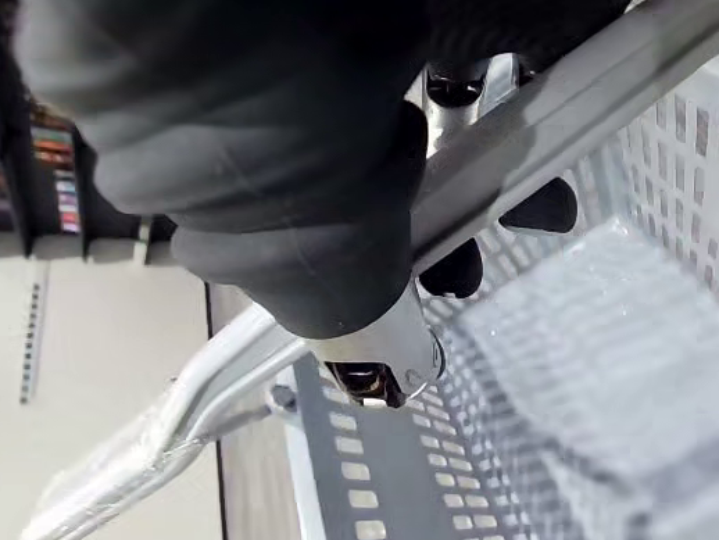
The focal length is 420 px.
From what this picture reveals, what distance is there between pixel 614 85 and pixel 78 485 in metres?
0.173

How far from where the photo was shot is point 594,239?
0.366 m

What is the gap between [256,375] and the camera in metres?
0.102

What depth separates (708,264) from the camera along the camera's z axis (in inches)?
11.18

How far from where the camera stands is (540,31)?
0.075 meters

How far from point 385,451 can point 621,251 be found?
0.837 ft

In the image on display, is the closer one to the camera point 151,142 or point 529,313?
point 151,142

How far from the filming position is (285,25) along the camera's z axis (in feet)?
0.141

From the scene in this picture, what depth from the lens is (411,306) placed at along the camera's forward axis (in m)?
0.087

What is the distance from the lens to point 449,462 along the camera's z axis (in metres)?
0.331

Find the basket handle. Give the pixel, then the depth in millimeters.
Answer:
[607,79], 77 millimeters

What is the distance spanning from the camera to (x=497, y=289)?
1.338ft

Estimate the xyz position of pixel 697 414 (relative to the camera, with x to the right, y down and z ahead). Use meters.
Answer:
(0.233, 0.100, 0.279)

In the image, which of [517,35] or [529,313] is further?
[529,313]

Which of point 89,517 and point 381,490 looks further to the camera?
point 381,490

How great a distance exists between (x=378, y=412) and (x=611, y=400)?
0.180 meters

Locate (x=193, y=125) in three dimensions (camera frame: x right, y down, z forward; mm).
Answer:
(-19, -17, 50)
